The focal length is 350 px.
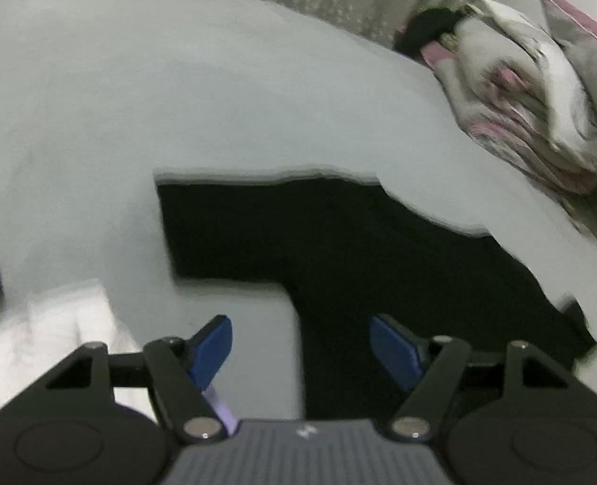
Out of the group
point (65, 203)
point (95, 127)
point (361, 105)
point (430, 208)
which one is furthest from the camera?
point (361, 105)

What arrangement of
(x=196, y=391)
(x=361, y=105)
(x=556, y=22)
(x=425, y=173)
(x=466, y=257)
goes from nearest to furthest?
(x=196, y=391) → (x=466, y=257) → (x=425, y=173) → (x=361, y=105) → (x=556, y=22)

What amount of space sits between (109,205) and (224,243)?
0.109m

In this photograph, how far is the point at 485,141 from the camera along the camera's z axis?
0.818 m

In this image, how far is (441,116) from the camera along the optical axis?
2.708 feet

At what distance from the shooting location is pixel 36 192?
251 mm

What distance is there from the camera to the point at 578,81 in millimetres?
661

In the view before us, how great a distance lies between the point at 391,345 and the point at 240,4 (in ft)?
3.836

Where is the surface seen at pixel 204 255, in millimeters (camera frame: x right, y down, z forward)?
(-76, 11, 279)

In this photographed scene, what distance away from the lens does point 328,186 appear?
0.399m

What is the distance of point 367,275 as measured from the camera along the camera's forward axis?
0.332 meters

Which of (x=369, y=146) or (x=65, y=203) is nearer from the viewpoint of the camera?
(x=65, y=203)

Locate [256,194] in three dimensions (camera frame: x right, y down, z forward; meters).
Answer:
(-0.042, -0.047, 0.345)

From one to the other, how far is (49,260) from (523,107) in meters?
1.044

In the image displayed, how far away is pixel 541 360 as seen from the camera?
0.255 ft

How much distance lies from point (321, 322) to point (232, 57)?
534mm

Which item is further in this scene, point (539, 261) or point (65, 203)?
point (539, 261)

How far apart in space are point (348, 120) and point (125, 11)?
58.6 cm

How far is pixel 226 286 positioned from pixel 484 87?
0.874 metres

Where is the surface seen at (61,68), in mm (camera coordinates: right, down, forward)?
(-348, -254, 386)

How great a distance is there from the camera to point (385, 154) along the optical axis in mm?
533

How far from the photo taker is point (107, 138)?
1.082ft

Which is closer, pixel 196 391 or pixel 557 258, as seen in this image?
pixel 196 391
